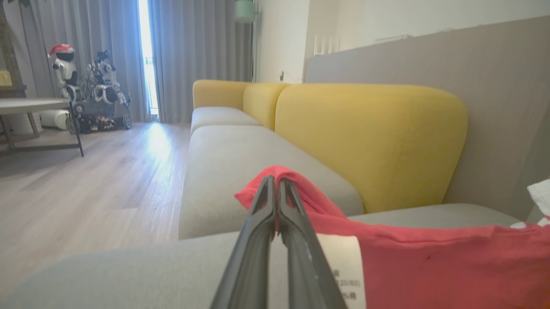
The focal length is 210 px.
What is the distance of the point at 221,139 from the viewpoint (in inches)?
43.08

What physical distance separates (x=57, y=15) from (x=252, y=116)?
2981mm

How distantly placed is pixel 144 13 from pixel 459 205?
3928 mm

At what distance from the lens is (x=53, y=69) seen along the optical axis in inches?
99.78

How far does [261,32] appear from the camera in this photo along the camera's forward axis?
290.9cm

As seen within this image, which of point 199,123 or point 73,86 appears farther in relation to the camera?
point 73,86

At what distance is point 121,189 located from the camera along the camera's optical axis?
126.9 cm

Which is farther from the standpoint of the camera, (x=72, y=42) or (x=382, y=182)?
(x=72, y=42)

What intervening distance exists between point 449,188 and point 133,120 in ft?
12.40

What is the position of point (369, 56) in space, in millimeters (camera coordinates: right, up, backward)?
(499, 575, -1100)

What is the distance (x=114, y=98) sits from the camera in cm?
265.2

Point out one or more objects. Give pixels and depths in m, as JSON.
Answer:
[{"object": "yellow backrest", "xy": [369, 141], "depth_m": 0.712}]

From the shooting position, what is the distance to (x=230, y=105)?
8.880 feet

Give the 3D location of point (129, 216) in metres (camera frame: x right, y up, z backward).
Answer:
(-0.723, -0.262, -1.019)

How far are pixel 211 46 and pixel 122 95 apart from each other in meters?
1.46

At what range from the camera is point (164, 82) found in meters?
3.16

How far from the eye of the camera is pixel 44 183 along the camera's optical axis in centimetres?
124.0

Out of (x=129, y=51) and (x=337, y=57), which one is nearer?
(x=337, y=57)
